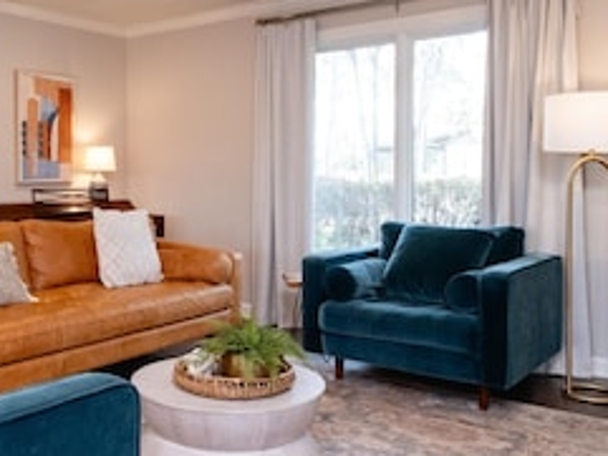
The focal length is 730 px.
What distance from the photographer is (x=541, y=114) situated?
14.5 feet

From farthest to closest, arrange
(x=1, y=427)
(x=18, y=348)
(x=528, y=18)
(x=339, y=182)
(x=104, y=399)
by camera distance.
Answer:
(x=339, y=182) → (x=528, y=18) → (x=18, y=348) → (x=104, y=399) → (x=1, y=427)

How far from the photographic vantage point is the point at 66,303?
3.69 metres

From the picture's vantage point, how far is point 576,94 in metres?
3.92

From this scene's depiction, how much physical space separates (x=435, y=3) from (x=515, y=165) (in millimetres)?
1161

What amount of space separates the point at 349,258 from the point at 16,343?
78.8 inches

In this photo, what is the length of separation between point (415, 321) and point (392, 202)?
1363 mm

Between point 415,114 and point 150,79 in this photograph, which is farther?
point 150,79

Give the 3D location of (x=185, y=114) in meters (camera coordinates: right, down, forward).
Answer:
(-0.98, -0.93, 5.85)

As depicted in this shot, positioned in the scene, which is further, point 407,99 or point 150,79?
point 150,79

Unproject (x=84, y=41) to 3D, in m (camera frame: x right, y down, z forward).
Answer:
(-1.81, -1.54, 5.72)

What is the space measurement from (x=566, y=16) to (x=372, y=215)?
1699mm

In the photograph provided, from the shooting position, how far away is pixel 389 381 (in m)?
4.27

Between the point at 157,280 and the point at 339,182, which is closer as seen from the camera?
the point at 157,280

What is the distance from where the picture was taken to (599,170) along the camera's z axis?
441 centimetres

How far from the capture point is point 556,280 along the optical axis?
4.34 meters

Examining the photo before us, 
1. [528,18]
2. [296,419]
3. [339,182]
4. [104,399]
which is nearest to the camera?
[104,399]

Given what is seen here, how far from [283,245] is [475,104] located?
163 centimetres

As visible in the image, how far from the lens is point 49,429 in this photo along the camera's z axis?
142cm

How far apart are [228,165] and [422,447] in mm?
2990

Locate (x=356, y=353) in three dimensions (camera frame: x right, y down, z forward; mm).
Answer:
(248, 664, 4116)

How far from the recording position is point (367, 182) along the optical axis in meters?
5.20

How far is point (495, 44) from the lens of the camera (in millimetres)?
4557
